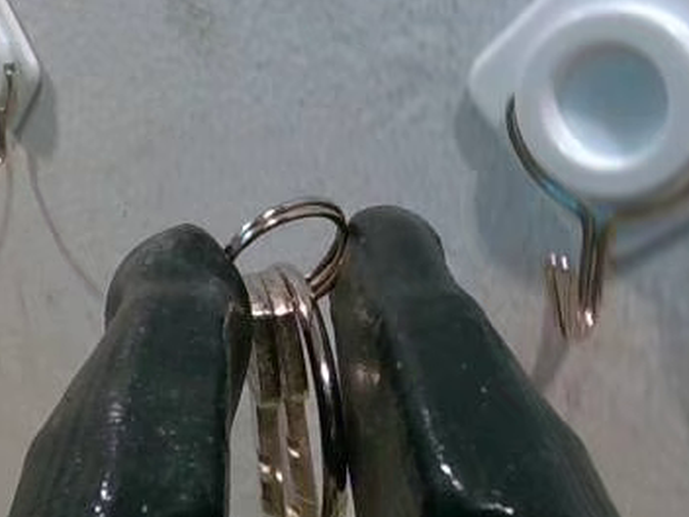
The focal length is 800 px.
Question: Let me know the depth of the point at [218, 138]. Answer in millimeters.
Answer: Maybe 203 millimeters.

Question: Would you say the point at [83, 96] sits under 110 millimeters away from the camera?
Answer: no

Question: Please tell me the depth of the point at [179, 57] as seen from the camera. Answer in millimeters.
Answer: 205 millimeters, roughly.

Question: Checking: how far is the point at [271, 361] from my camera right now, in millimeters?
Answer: About 99 millimeters.

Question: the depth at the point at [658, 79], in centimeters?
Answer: I'd estimate 12.1 centimeters.

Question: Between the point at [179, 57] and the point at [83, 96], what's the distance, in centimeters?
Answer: I'd say 5.5 centimeters.

